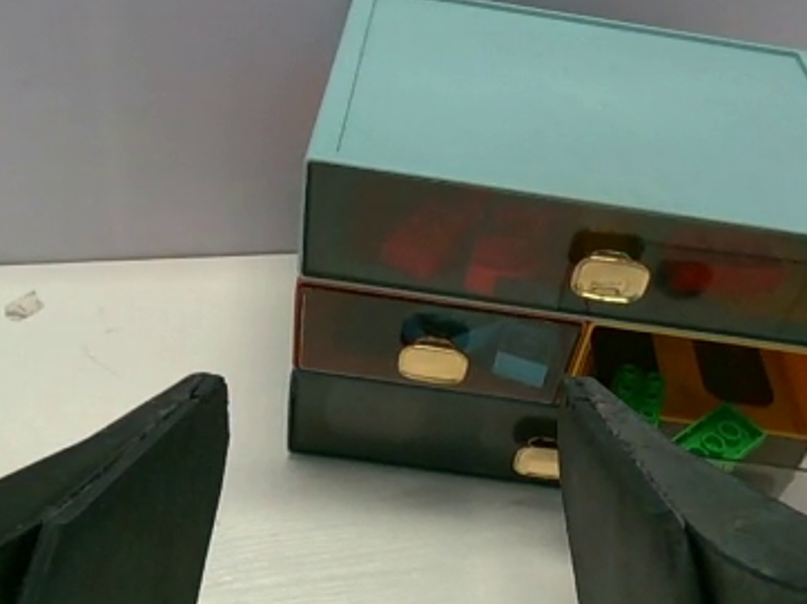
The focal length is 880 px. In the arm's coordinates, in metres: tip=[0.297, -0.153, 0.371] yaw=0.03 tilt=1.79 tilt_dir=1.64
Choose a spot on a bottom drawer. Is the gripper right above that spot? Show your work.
Bottom drawer: at (395, 424)
Going straight down, the gripper lands: below the picture
Gap right in the picture ≈ 0.035 m
Gap up in the picture ≈ 0.282 m
Picture right, in the arm's axes = (cos(yaw), sin(yaw)) = (cos(0.03), sin(0.03)) = (1.000, 0.030)
Picture up, in the arm's axes = (-sin(yaw), cos(yaw)) = (-0.030, 1.000)
Move = gap right × picture right + gap up × picture up = 0.035 × (1.000, 0.030) + 0.282 × (-0.030, 1.000) = (0.027, 0.283) m
Target = tip + move = (0.297, -0.153) + (0.027, 0.283) = (0.324, 0.130) m
Distance to move = √(0.027² + 0.283²) = 0.284 m
Lined up (within 0.02 m)? 0.284 ≥ 0.02, so no
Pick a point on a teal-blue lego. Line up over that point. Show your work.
Teal-blue lego: at (509, 357)
Going straight down, the gripper lands: below the picture
Gap right in the picture ≈ 0.091 m
Gap up in the picture ≈ 0.274 m
Picture right, in the arm's axes = (cos(yaw), sin(yaw)) = (cos(0.03), sin(0.03)) = (1.000, 0.030)
Picture up, in the arm's axes = (-sin(yaw), cos(yaw)) = (-0.030, 1.000)
Move = gap right × picture right + gap up × picture up = 0.091 × (1.000, 0.030) + 0.274 × (-0.030, 1.000) = (0.083, 0.277) m
Target = tip + move = (0.297, -0.153) + (0.083, 0.277) = (0.380, 0.124) m
Distance to move = √(0.083² + 0.277²) = 0.289 m
Lined up to begin with (within 0.02 m)? 0.289 ≥ 0.02, so no
